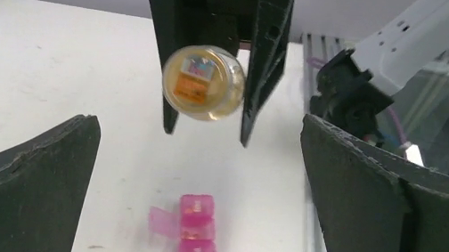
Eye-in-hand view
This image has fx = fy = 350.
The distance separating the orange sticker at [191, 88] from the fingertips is 2 in.
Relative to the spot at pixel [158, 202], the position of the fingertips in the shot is higher.
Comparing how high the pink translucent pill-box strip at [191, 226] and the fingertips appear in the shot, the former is lower.
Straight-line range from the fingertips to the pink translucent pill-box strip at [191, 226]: 11 in.
